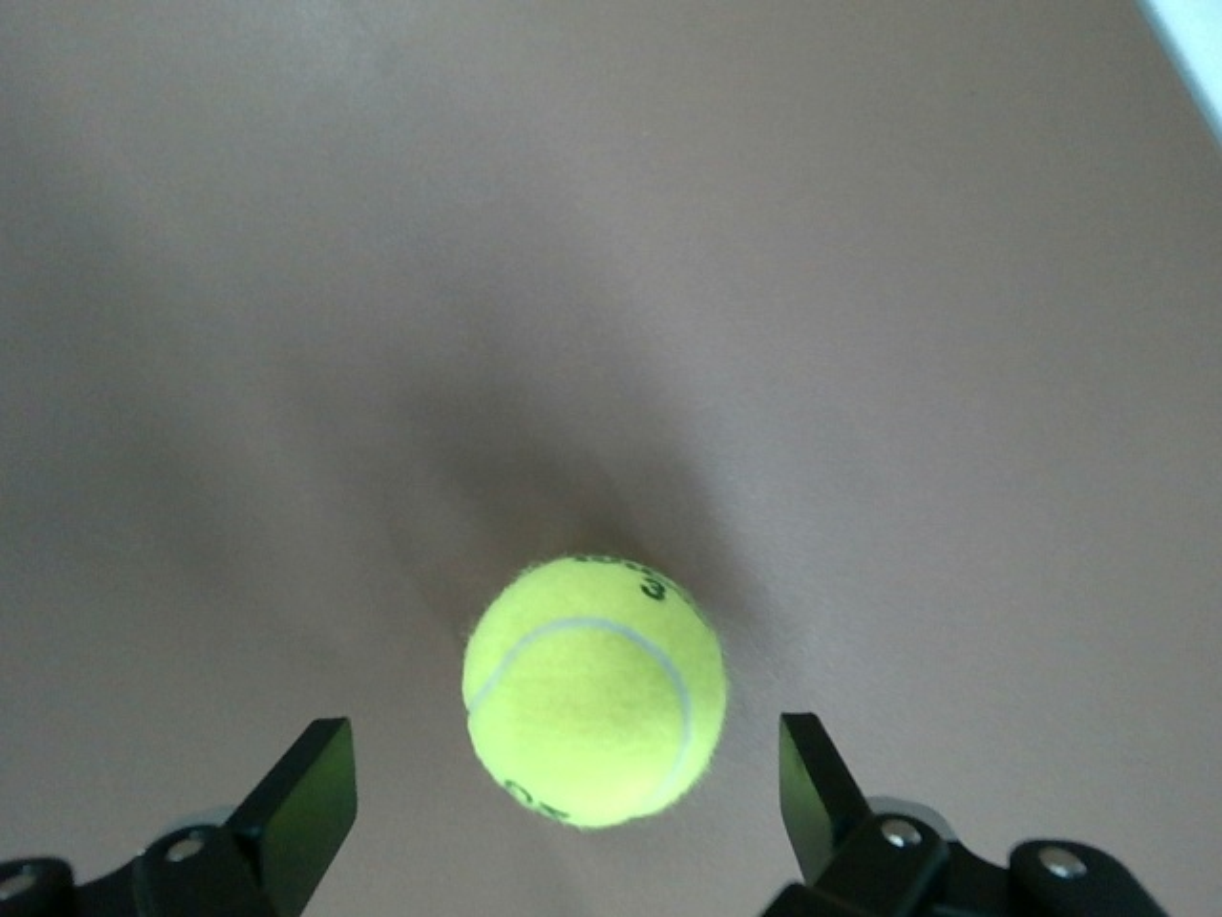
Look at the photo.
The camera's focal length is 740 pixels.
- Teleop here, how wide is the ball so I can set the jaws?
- I'd put it at 61 mm.
